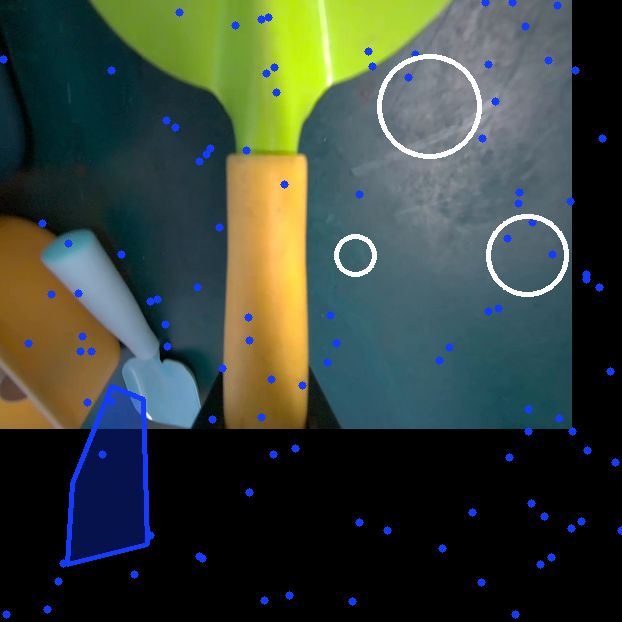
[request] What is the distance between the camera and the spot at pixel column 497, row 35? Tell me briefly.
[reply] 0.085 meters.
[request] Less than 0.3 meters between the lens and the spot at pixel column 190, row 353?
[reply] yes
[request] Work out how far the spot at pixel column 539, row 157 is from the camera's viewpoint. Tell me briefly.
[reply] Close to 0.099 meters.
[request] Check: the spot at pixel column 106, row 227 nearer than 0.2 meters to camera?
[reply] yes
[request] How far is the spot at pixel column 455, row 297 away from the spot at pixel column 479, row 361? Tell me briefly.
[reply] Just about 0.053 meters.
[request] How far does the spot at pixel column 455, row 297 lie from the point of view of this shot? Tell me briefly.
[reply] Approximately 0.132 meters.
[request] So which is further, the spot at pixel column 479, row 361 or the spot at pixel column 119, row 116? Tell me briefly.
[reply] Probably the spot at pixel column 479, row 361.
